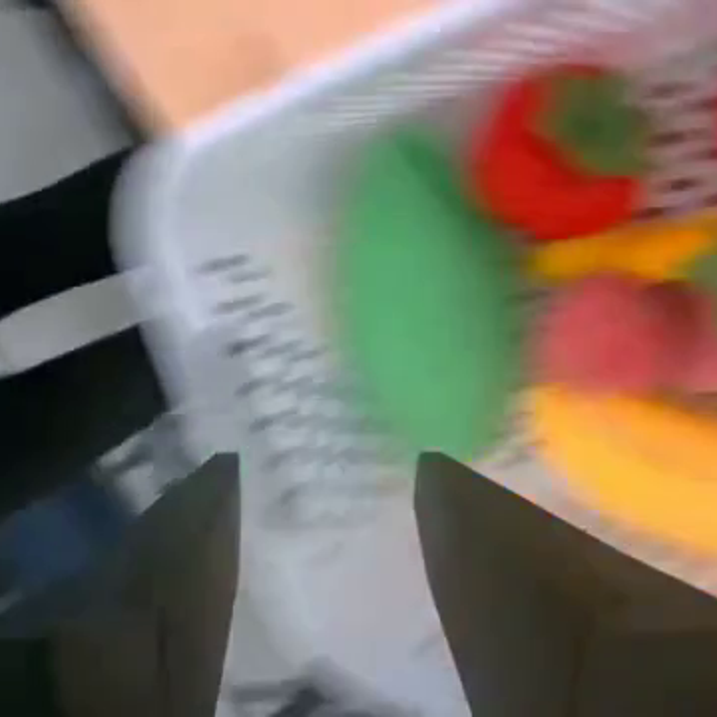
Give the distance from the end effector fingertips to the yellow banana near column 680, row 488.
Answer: 10.4 centimetres
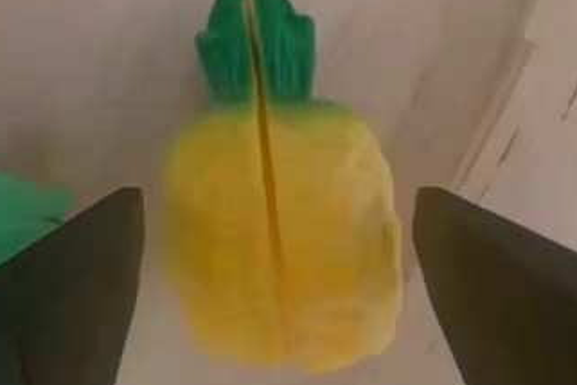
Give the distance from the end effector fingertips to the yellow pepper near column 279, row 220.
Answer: 0.7 centimetres
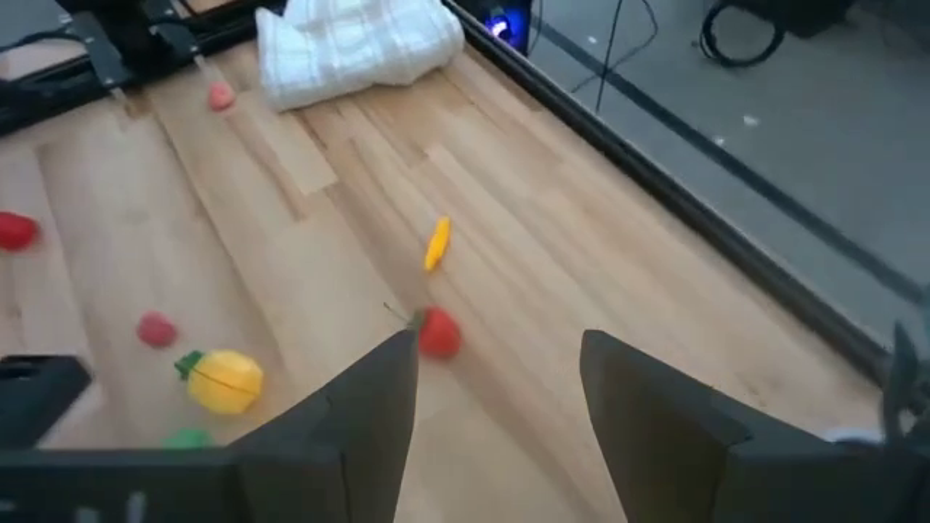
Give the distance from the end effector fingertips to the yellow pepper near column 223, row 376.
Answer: 31.9 centimetres
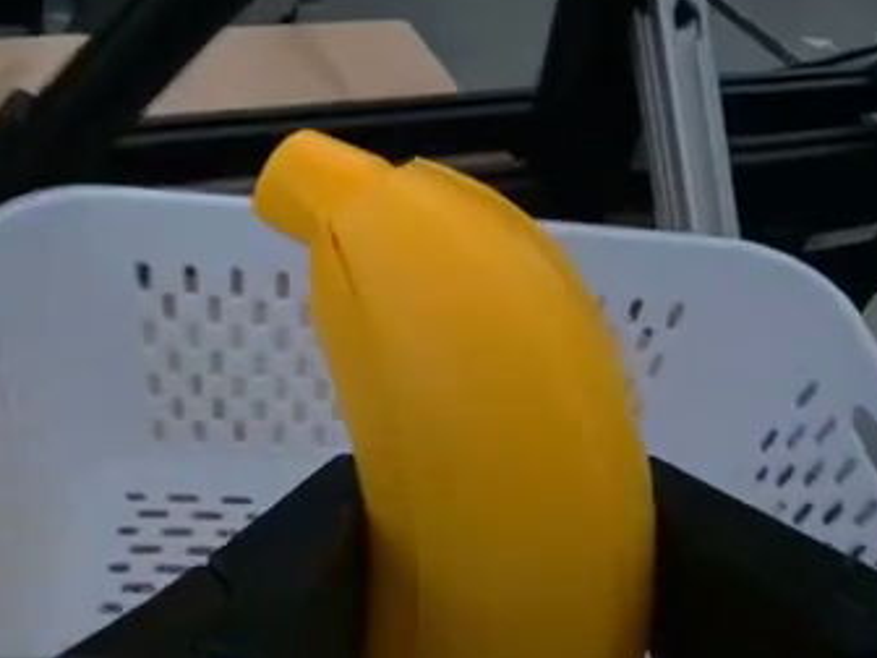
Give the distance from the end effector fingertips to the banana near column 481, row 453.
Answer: 2.8 centimetres
